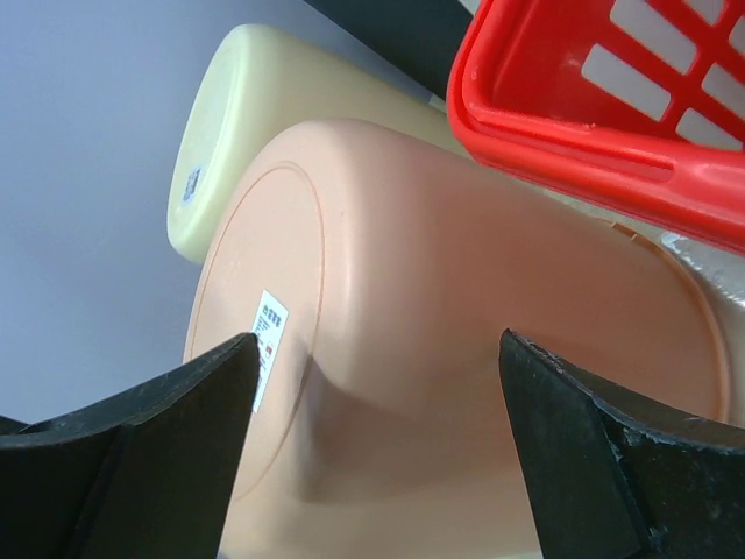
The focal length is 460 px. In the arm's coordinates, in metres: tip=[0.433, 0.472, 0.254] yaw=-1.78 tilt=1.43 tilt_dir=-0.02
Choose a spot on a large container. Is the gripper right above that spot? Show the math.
Large container: pixel (378, 259)
Where the gripper would land: (377, 341)
Offset right in the image ≈ 0.018 m
Offset up in the image ≈ 0.018 m
Image right, in the arm's axes = (cos(yaw), sin(yaw)) = (cos(-1.78), sin(-1.78)) = (-0.208, -0.978)
Image up, in the arm's axes = (-sin(yaw), cos(yaw)) = (0.978, -0.208)
Move = offset right * image right + offset up * image up = 0.018 * (-0.208, -0.978) + 0.018 * (0.978, -0.208) = (0.014, -0.021) m
New position = tip + move = (0.433, 0.472) + (0.014, -0.021) = (0.447, 0.451) m
Distance to move = sqrt(0.014^2 + (-0.021)^2) = 0.025 m
Lined up (within 0.02 m)? 0.025 >= 0.02, so no
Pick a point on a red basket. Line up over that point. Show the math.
Red basket: pixel (586, 98)
Where the gripper would land: (377, 341)
Offset right in the image ≈ 0.073 m
Offset up in the image ≈ 0.062 m
Image right, in the arm's axes = (cos(yaw), sin(yaw)) = (cos(-1.78), sin(-1.78)) = (-0.208, -0.978)
Image up, in the arm's axes = (-sin(yaw), cos(yaw)) = (0.978, -0.208)
Move = offset right * image right + offset up * image up = 0.073 * (-0.208, -0.978) + 0.062 * (0.978, -0.208) = (0.045, -0.084) m
New position = tip + move = (0.433, 0.472) + (0.045, -0.084) = (0.478, 0.388) m
Distance to move = sqrt(0.045^2 + (-0.084)^2) = 0.095 m
Lined up to begin with (within 0.02 m)? 0.095 >= 0.02, so no
